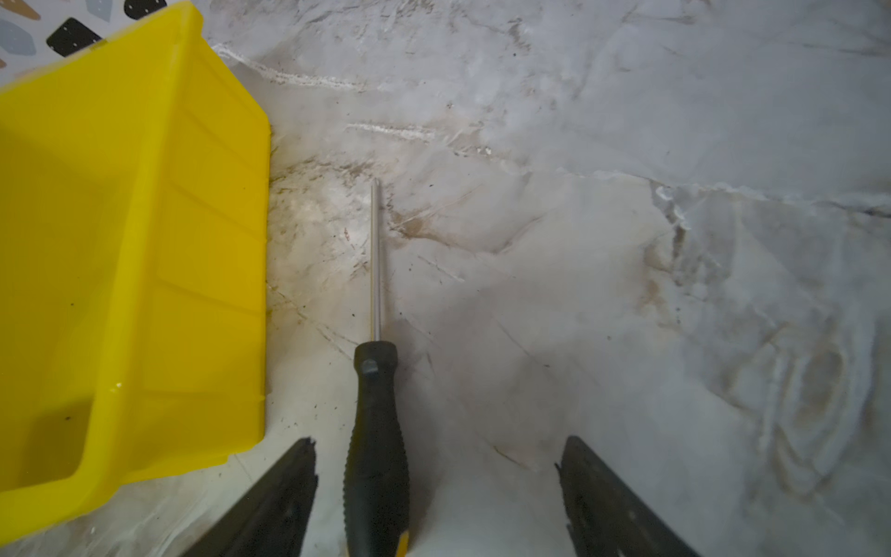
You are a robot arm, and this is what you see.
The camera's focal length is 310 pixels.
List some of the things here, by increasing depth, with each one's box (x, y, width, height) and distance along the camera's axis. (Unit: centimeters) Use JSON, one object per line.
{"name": "black screwdriver", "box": [344, 181, 65, 376], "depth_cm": 11.8}
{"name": "yellow plastic bin", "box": [0, 3, 270, 541], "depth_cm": 22.7}

